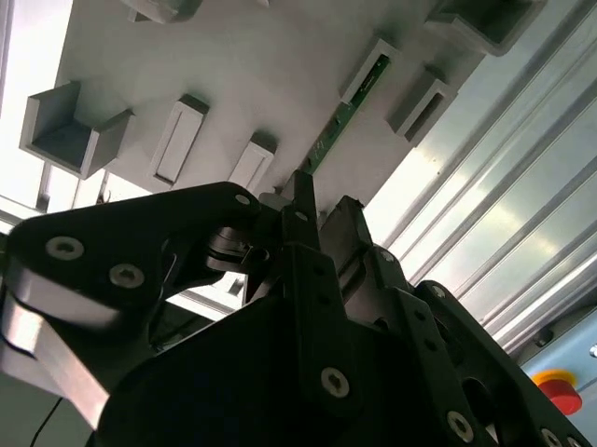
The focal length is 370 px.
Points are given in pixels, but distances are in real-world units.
Going straight from the point at (463,342) to the point at (175,264) covers 8.2 centimeters.
Going straight from the point at (568,60) to the point at (215,223) covers 22.4 centimeters.
From the viewpoint of this photo, the point at (215,223) is 10.3 centimeters away.
Depth-wise, the point at (568,60) exceeds the point at (127,238) by 12.7 centimeters.
Ranking the point at (27,411) and the point at (463,342) by depth, the farther comes out as the point at (27,411).
From the lens, the point at (340,395) is about 6.3 centimeters away.
Looking through the camera, the point at (175,264) is about 9.4 centimeters away.
